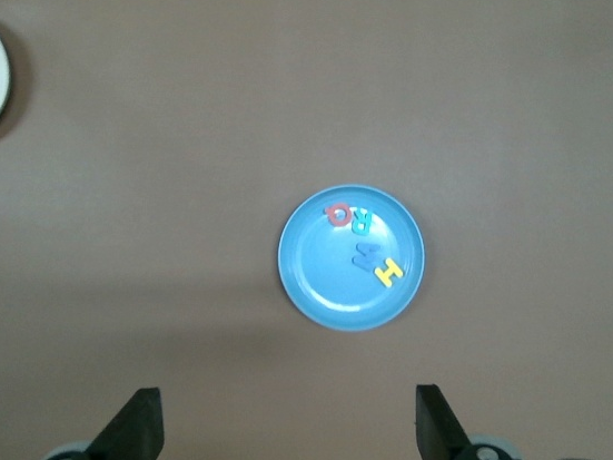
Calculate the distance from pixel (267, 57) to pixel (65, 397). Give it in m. Around 0.569 metres
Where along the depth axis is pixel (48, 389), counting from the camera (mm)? Around 628 millimetres
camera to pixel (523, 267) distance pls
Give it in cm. Around 59.2 centimetres
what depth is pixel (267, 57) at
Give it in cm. Around 60.9 centimetres
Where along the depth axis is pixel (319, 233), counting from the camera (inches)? Around 23.5 inches
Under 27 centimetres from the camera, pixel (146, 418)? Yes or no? Yes
